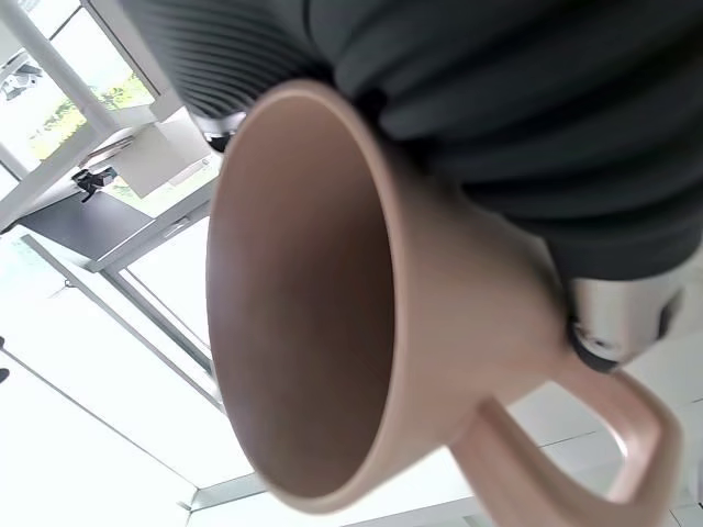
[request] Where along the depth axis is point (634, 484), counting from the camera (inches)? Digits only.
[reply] 3.2
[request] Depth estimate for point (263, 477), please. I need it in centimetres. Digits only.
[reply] 9.6
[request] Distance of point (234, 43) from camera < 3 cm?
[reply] no
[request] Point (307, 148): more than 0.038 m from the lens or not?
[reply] yes
